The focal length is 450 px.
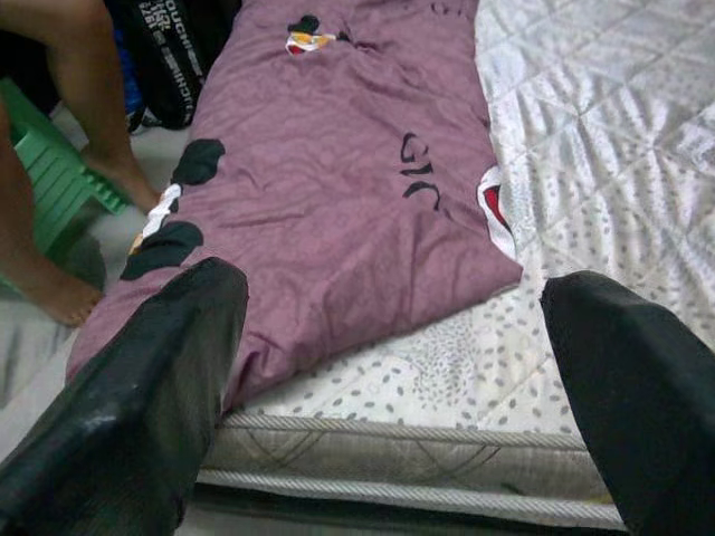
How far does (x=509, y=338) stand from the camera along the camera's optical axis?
16.14 inches

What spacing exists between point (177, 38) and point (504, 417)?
1192mm

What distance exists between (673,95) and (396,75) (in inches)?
13.94

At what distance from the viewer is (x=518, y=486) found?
0.372 m

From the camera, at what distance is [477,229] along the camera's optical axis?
1.488ft

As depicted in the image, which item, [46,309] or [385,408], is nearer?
[385,408]

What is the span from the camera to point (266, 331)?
0.365m

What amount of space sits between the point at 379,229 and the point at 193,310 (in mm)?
346

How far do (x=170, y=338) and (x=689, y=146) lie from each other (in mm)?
629

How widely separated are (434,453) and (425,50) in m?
0.529

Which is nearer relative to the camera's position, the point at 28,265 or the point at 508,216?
the point at 508,216

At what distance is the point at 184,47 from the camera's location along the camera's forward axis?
45.82 inches

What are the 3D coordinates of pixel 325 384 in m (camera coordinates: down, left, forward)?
(0.109, 0.028, 0.404)

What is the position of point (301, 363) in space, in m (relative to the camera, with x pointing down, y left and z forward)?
(0.083, 0.046, 0.375)

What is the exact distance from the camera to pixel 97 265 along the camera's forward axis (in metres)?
1.042

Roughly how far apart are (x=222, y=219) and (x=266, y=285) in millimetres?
155

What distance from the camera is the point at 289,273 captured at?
0.394 meters

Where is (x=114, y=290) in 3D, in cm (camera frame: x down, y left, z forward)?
(3.0, 25.4, 47.4)

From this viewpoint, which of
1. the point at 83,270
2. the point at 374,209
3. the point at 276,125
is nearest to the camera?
the point at 374,209

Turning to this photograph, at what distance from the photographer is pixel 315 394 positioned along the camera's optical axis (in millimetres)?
400

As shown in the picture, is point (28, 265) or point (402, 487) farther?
point (28, 265)

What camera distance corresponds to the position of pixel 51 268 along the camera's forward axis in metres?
0.881

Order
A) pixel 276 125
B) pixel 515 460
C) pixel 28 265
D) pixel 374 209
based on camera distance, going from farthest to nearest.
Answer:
1. pixel 28 265
2. pixel 276 125
3. pixel 374 209
4. pixel 515 460
